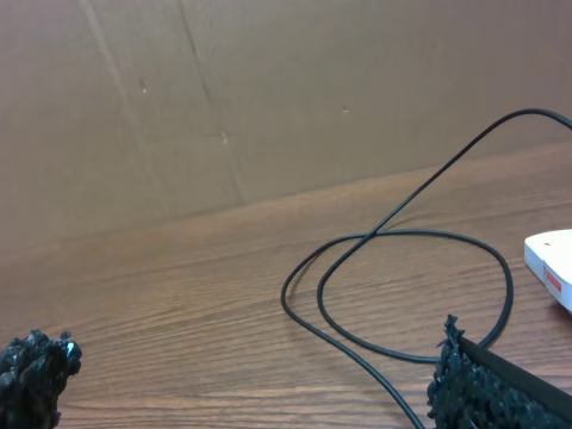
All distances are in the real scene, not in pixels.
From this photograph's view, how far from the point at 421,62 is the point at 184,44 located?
338 mm

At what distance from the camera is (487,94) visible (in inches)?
21.95

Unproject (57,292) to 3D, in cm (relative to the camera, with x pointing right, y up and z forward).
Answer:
(-33.8, -11.6, 54.4)

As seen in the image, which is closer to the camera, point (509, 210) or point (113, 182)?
point (509, 210)

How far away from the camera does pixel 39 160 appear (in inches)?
25.84

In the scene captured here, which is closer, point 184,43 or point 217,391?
point 217,391

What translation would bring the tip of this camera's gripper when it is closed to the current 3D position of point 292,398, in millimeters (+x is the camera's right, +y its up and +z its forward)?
(13, -109, 207)

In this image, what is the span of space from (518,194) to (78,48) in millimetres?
647

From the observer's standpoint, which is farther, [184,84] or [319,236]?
[184,84]

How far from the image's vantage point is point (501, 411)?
77 millimetres

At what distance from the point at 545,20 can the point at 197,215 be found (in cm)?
56.6

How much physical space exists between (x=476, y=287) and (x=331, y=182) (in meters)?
0.310

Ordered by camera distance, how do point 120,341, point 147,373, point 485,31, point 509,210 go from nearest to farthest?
point 147,373, point 120,341, point 509,210, point 485,31

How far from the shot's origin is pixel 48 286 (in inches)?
22.51

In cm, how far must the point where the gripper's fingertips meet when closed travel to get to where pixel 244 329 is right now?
30.1

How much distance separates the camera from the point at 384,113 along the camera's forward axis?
579 mm

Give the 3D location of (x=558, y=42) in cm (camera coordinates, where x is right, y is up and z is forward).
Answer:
(34.9, 22.2, 52.4)

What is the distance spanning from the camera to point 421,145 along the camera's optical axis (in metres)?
0.595

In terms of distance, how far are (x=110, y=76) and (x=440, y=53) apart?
48.7 cm

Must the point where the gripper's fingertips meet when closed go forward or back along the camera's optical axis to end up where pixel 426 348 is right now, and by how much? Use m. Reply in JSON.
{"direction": "forward", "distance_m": 0.220}

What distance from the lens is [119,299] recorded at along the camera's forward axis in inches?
19.13

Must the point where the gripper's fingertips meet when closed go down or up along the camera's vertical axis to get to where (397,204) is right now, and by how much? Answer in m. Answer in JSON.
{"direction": "up", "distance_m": 0.048}

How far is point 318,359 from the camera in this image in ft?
1.080

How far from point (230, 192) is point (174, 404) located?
0.389 meters

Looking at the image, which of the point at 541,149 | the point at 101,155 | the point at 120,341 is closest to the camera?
the point at 120,341

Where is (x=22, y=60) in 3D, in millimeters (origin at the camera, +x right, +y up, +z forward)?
(-425, 249, 583)

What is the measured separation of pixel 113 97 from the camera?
0.598 meters
